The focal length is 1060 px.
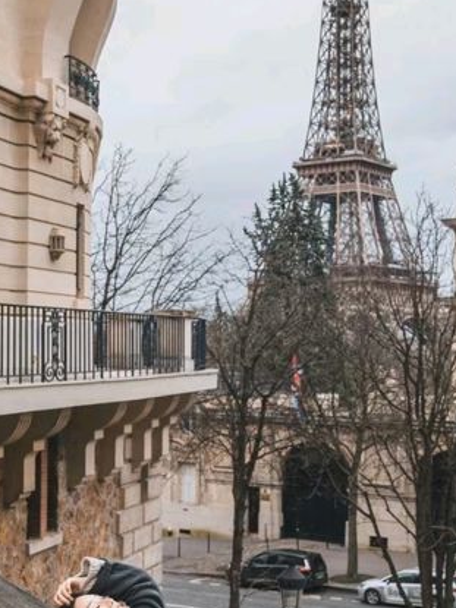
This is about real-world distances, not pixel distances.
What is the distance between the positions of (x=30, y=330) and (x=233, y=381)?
14.6 meters

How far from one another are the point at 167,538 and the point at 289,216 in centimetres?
1580

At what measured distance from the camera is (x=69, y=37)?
15406 mm

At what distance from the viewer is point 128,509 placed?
16617 mm

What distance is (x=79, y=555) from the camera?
15.2 metres

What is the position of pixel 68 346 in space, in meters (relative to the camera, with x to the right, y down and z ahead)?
(-2.00, 0.53, 13.28)

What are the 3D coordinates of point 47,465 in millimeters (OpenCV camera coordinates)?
(-2328, 2086, 13681)

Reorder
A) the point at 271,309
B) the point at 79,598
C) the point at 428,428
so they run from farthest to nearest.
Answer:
the point at 271,309 > the point at 428,428 > the point at 79,598

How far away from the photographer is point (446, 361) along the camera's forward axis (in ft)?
68.5

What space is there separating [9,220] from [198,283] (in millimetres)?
16236

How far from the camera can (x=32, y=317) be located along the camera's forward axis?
1274 centimetres

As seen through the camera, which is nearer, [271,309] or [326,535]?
[271,309]

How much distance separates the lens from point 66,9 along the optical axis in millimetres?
14571

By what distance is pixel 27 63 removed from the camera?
14.3 meters

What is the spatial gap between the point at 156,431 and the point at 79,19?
6.59 meters

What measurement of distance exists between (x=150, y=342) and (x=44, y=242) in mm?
2073

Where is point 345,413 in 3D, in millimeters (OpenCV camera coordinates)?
(3622, 3395, 32486)

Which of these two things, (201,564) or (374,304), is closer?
(374,304)

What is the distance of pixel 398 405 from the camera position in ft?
75.3

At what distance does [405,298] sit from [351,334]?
6.69 meters

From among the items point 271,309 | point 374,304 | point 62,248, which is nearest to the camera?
point 62,248

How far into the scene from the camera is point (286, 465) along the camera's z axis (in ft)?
132

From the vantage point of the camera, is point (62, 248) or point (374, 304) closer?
point (62, 248)
